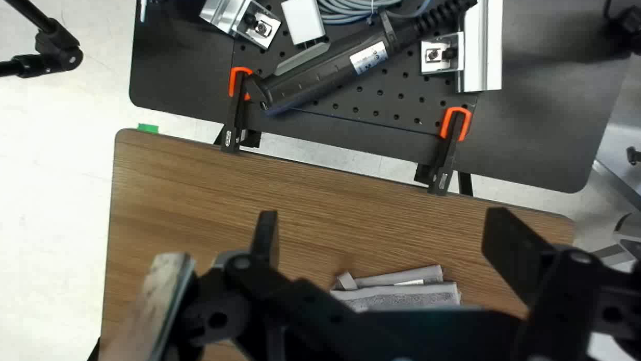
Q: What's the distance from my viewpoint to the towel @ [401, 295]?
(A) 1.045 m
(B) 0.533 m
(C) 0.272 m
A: B
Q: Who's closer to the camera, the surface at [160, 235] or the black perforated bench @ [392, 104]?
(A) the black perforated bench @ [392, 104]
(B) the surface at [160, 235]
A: A
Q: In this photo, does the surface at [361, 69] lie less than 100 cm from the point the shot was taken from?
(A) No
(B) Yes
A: B
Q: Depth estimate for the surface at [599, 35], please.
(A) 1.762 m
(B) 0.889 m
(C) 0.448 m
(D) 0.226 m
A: C
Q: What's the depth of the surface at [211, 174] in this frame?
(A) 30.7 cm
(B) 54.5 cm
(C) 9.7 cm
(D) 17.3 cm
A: B
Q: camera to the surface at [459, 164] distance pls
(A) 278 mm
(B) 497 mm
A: B
